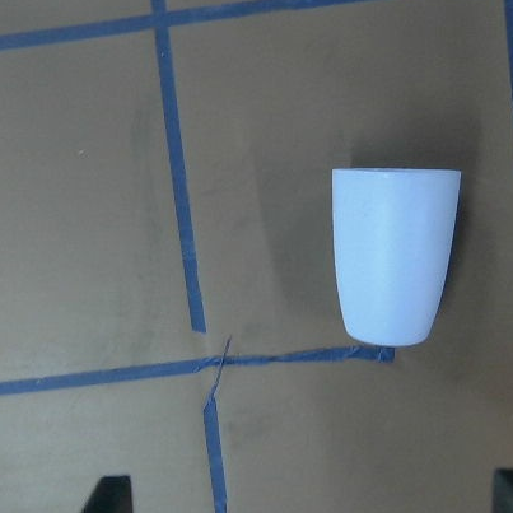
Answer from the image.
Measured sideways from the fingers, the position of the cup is 61 millimetres to the right.
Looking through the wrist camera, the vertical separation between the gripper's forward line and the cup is 72 millimetres up.
